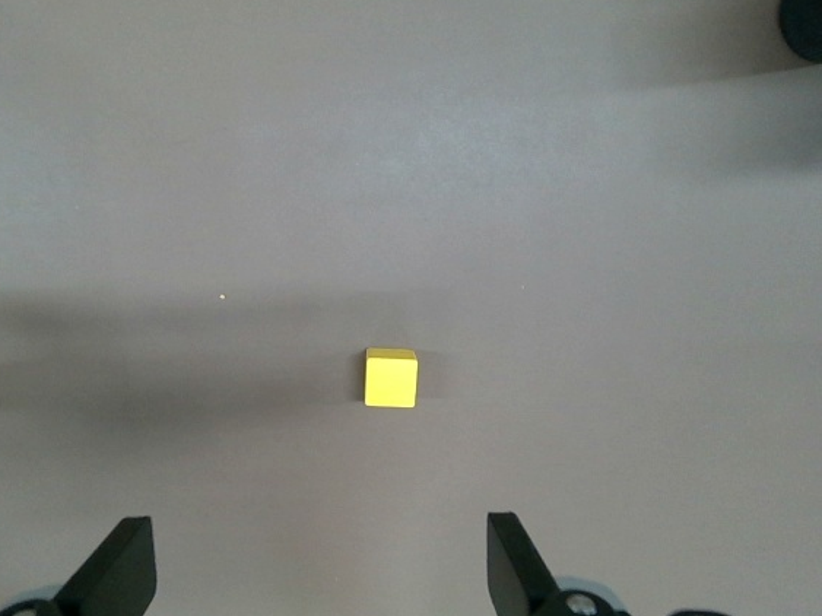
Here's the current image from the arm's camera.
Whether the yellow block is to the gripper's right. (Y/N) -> Y.
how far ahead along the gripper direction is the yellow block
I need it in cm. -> Approximately 38.2 cm.
